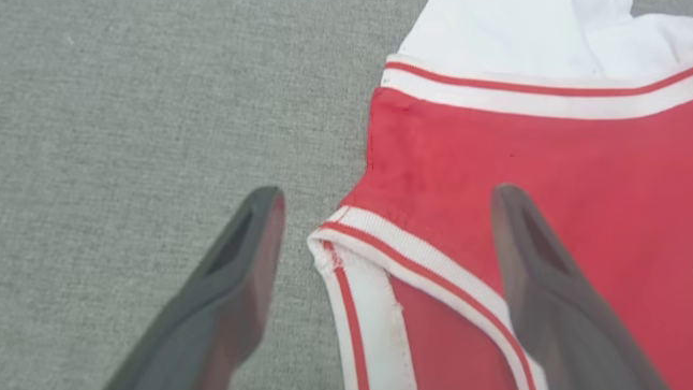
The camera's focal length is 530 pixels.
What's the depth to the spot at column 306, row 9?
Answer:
Around 25.6 centimetres.
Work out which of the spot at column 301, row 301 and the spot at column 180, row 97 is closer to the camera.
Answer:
The spot at column 301, row 301 is the nearer one.
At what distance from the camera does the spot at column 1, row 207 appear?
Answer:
Around 19.8 centimetres.
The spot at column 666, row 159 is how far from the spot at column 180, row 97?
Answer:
21.6 centimetres
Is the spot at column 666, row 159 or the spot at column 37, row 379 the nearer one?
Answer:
The spot at column 37, row 379 is closer to the camera.
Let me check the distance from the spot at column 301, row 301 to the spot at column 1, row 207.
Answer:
~11.1 centimetres
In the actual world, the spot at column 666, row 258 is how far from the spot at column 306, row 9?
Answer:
That's roughly 19.8 centimetres.
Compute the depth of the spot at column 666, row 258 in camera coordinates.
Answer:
The depth is 20.6 centimetres.
